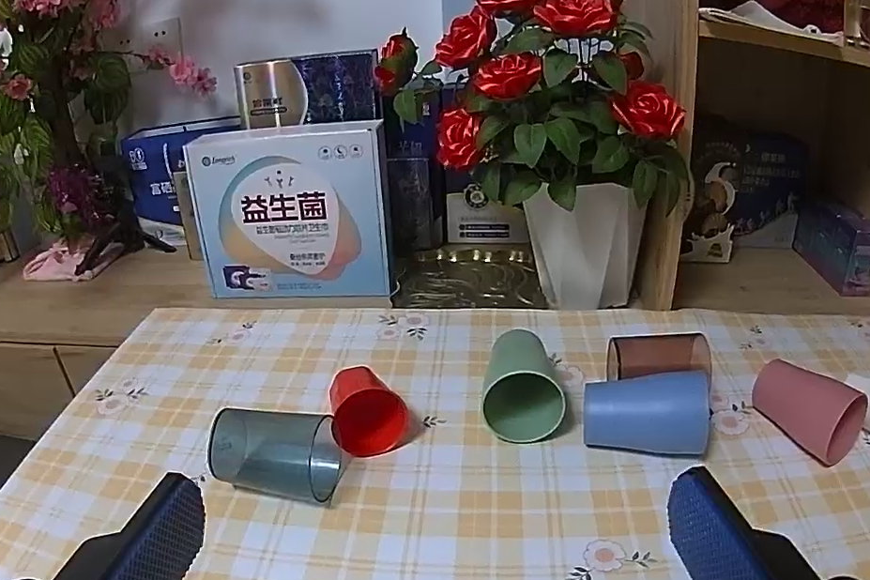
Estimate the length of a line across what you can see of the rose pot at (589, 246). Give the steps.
Real size ≈ 13.2 cm
Edges: (534, 250), (639, 244)
Size in the image = √((639 - 534)² + (250 - 244)²) = 105 px
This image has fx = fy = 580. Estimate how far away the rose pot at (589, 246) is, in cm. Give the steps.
Depth = focal length · real size / size in the image = 580 · 13.2 / 105 = 72.9 cm
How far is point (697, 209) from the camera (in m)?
0.825
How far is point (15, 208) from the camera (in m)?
1.011
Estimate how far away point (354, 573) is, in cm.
37.5
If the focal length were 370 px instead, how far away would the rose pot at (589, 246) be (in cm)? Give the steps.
Depth = focal length · real size / size in the image = 370 · 13.2 / 105 = 46.5 cm
